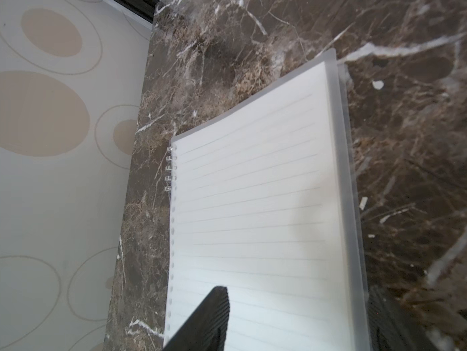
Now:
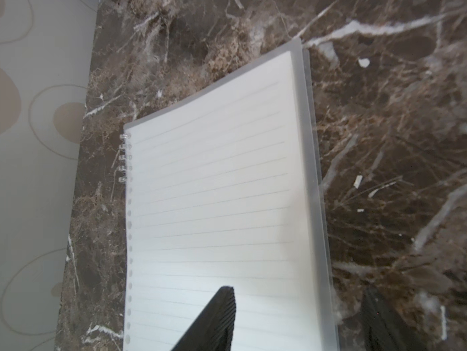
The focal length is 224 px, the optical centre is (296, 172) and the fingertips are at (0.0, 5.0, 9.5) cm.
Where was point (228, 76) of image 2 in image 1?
[257, 94]
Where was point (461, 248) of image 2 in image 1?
out of view
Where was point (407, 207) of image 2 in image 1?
[420, 237]
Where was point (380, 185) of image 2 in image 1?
[392, 211]
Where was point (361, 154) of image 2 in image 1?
[373, 178]
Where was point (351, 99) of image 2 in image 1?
[364, 121]
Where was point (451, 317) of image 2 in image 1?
out of view
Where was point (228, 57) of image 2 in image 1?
[252, 80]
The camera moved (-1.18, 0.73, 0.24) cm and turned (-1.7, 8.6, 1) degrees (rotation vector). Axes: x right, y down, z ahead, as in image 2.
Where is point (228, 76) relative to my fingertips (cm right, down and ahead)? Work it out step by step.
In image 1: (257, 94)
Lens distortion: small
Without the rotation = (257, 94) rotated by (1.7, -8.6, -1) degrees = (219, 84)
Shift in x = 219 − 228 = -9 px, too small to triangulate
Estimated depth ≈ 16.8 cm
Right of the camera ≈ -5.1 cm
Down from the camera ≈ -6.7 cm
Offset = (right, down, depth) − fingertips = (-5.1, -6.7, 16.8) − (0.0, 5.0, 9.5) = (-5.1, -11.7, 7.3) cm
Between the fingers? no
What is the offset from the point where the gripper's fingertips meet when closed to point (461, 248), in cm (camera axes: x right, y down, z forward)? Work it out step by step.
In image 1: out of view, so can't triangulate
Estimated depth ≈ 9.2 cm
Right of the camera ≈ 6.8 cm
Down from the camera ≈ 2.9 cm
Offset = (right, down, depth) − fingertips = (6.8, 2.9, 9.2) − (0.0, 5.0, 9.5) = (6.8, -2.1, -0.3) cm
Between the fingers? no
